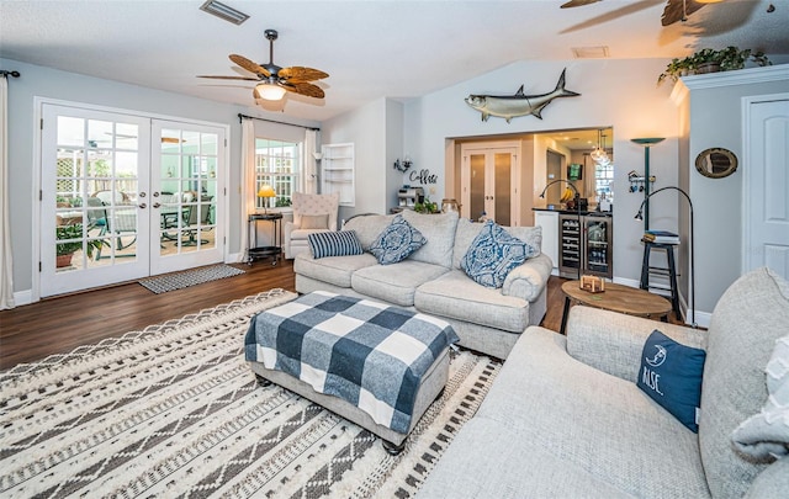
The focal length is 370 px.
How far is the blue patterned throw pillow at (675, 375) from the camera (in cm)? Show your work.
Edges: (654, 330), (696, 432)
Actual size ~ 39.6 cm
Size in the image = sqrt((696 - 654)**2 + (432 - 330)**2) = 110 px
Depth = focal length * actual size / size in the image = 370 * 39.6 / 110 = 133.2 cm
